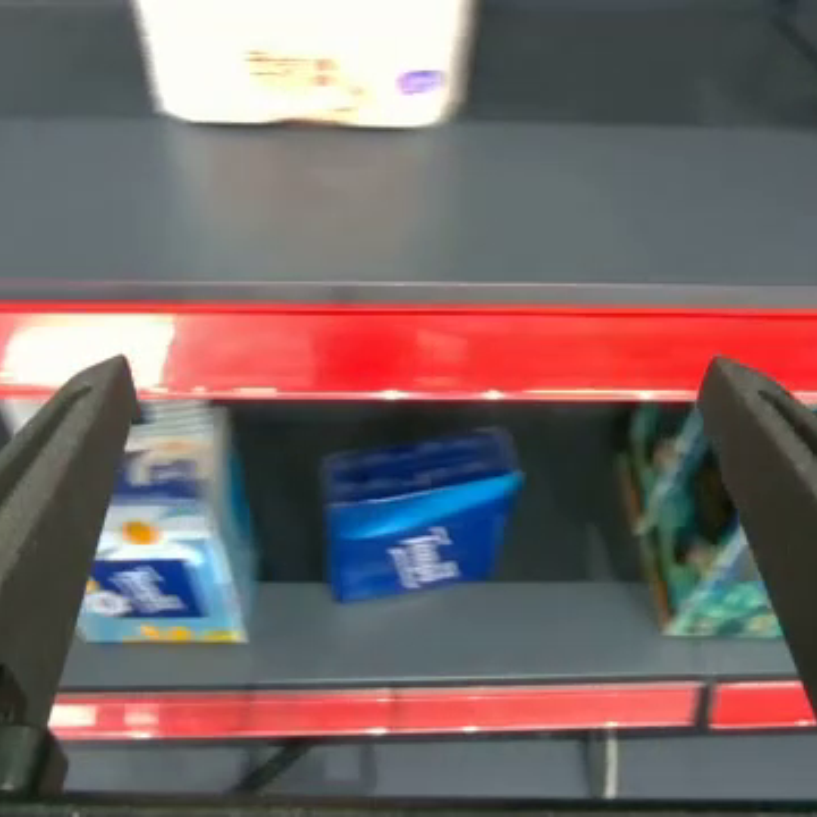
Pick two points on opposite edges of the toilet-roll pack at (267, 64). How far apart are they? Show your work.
True size ≈ 16.4 cm
Endpoints: (146, 64), (466, 64)
Size in the image = 466 - 146 = 320 px
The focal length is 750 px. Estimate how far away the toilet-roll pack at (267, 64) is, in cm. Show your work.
Depth = focal length * true size / size in the image = 750 * 16.4 / 320 = 38.4 cm
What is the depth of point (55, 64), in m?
0.446
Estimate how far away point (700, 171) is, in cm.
36.9
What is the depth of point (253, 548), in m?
0.679
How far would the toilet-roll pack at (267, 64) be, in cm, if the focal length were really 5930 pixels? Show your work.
Depth = focal length * true size / size in the image = 5930 * 16.4 / 320 = 303.9 cm
